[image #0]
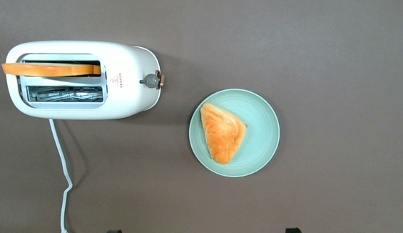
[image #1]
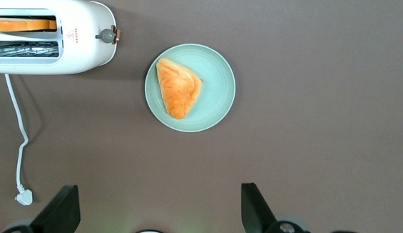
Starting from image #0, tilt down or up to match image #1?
Down.

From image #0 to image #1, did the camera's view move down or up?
Down.

